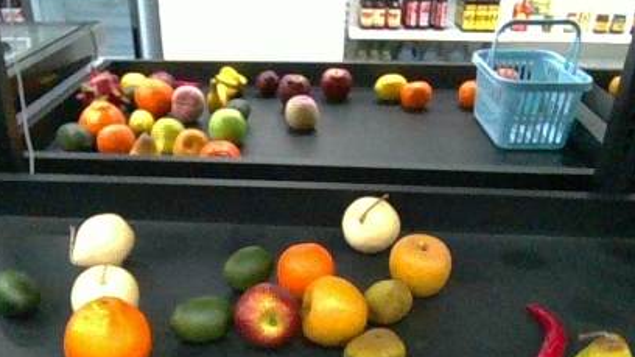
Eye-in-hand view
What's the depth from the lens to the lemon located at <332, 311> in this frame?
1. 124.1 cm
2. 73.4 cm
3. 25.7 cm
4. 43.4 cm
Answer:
2
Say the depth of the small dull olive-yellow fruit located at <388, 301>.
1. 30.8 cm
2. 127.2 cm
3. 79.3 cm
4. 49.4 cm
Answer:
3
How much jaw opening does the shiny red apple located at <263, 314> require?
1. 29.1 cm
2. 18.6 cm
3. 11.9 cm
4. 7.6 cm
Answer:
4
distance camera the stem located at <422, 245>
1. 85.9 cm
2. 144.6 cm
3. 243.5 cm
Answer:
1
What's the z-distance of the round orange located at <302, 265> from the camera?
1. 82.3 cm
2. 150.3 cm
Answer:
1
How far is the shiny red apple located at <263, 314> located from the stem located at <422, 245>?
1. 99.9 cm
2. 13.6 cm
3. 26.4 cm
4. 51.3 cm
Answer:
3
